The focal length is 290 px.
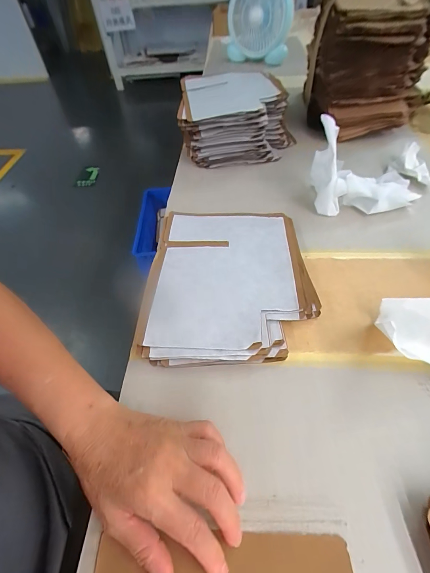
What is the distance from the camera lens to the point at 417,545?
22.4cm

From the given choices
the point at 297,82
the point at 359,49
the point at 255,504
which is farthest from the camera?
the point at 297,82

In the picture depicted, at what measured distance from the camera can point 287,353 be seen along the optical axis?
32.3 cm

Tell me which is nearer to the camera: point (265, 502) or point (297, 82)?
point (265, 502)

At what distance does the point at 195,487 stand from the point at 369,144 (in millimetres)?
710

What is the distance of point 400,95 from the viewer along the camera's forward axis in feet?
1.95

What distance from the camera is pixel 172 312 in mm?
358

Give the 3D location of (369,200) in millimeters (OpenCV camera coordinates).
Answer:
(249, -139, 465)

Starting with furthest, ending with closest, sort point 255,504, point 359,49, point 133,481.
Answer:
point 359,49 → point 255,504 → point 133,481

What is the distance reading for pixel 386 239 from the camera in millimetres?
440

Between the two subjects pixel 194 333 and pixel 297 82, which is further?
pixel 297 82

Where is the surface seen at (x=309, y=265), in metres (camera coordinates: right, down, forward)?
(0.138, -0.031, 0.422)

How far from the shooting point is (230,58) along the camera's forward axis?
3.272 ft

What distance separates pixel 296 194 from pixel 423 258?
0.23 meters

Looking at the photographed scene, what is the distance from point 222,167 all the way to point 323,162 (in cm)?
20.4

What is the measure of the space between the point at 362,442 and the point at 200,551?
16.8 centimetres

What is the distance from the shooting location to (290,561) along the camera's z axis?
22.3 centimetres

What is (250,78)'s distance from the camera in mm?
649

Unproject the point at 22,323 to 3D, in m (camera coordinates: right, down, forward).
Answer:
(-0.197, 0.038, 0.295)

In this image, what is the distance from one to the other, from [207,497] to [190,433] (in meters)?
0.05

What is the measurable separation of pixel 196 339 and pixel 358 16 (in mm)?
613

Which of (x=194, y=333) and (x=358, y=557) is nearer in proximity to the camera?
(x=358, y=557)

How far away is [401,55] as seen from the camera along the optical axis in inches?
21.01
